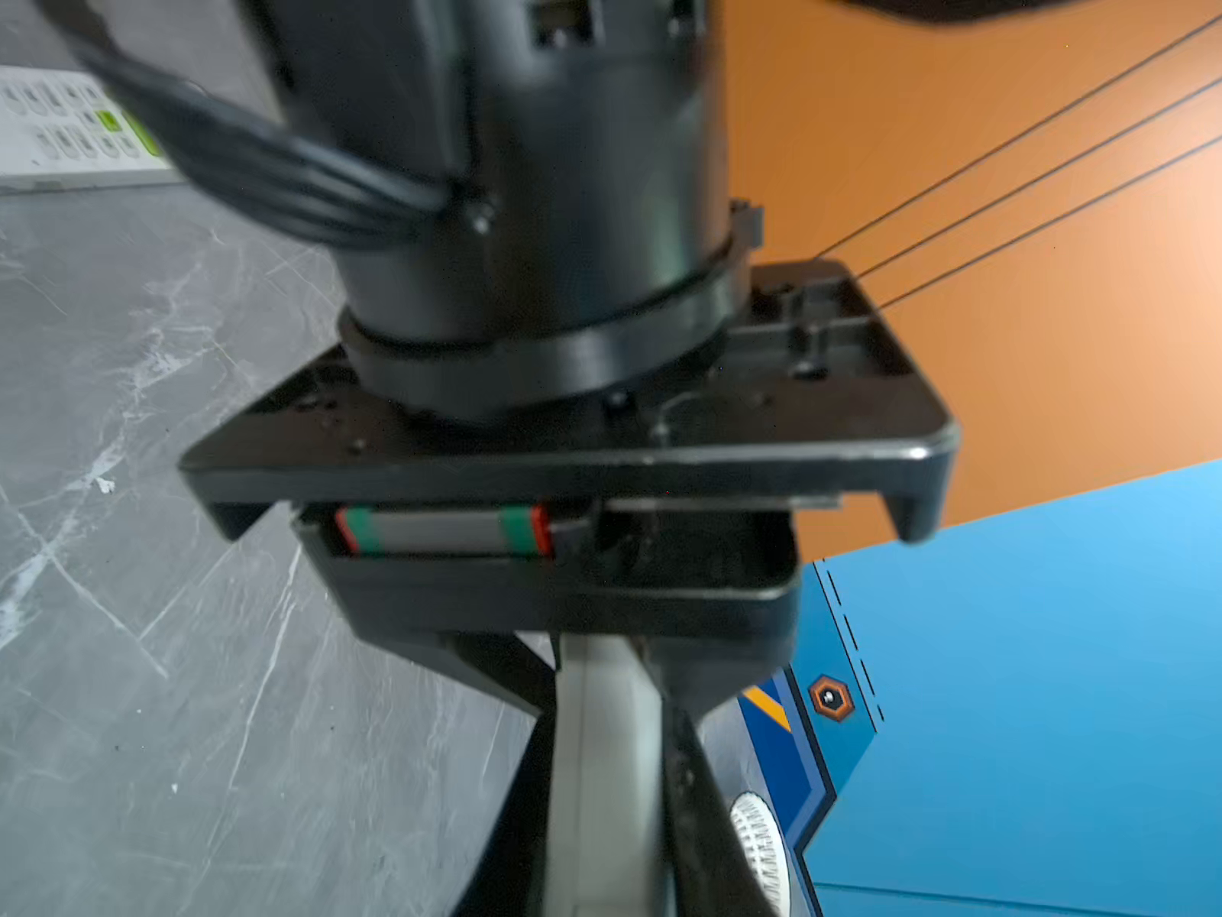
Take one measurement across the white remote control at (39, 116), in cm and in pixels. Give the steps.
Actual span: about 6.5 cm
Edge pixels: (34, 190), (43, 70)
Span in pixels = sqrt((43 - 34)^2 + (190 - 70)^2) = 120 px
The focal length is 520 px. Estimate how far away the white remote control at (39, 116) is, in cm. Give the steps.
Distance = focal length * actual span / span in pixels = 520 * 6.5 / 120 = 28.2 cm
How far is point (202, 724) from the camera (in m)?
0.248
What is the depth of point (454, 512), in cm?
6.2
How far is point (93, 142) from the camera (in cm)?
27.9
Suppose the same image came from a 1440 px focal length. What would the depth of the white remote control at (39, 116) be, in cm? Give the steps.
Distance = focal length * actual span / span in pixels = 1440 * 6.5 / 120 = 78.0 cm
